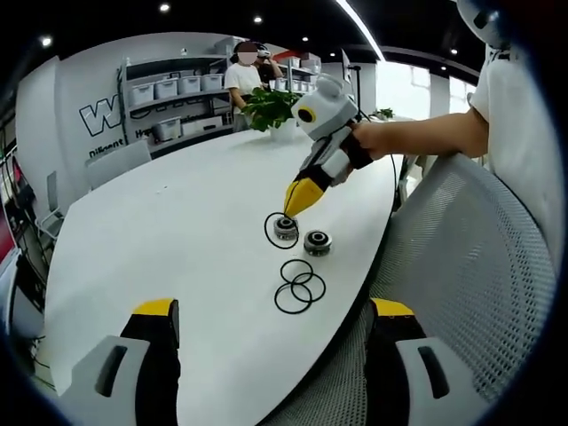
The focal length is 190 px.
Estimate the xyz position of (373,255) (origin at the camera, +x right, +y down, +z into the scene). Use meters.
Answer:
(0.144, 0.060, 0.262)

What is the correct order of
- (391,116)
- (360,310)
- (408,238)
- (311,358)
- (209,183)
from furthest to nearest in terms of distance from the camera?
(391,116), (209,183), (408,238), (360,310), (311,358)

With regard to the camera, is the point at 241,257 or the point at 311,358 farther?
the point at 241,257

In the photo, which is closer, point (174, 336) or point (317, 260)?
point (174, 336)

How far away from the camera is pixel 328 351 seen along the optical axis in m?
0.161

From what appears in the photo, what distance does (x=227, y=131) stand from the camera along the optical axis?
267.9cm

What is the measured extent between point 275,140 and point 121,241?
848mm

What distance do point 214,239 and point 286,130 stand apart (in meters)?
0.762

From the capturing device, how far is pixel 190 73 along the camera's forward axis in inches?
79.60

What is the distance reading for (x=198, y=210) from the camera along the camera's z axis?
38.7 cm

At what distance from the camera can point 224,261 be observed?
26.7 centimetres

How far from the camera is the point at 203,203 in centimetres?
41.4

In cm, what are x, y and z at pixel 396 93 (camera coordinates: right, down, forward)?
(325.7, -346.0, 367.3)

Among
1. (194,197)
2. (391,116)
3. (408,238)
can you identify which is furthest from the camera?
(391,116)

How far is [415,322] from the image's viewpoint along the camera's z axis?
2.60 inches

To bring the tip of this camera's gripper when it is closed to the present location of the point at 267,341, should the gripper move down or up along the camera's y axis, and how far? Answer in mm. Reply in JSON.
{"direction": "down", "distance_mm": 74}

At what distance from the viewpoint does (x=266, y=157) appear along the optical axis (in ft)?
2.258

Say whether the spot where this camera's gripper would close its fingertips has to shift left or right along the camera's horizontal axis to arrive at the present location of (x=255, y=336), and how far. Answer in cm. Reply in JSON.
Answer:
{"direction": "left", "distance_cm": 3.1}

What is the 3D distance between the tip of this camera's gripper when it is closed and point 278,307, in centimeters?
10.0

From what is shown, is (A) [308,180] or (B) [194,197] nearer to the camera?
(A) [308,180]

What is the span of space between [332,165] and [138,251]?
35.8 cm

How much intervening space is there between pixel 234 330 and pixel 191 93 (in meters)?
2.465

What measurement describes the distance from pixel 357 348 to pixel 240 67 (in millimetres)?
2082

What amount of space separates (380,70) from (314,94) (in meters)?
5.997

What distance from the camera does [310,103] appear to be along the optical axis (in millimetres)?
204

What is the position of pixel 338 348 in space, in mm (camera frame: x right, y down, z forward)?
(65, 147, 164)

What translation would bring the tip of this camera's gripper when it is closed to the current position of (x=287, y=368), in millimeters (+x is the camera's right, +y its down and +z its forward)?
(3, 91, 25)
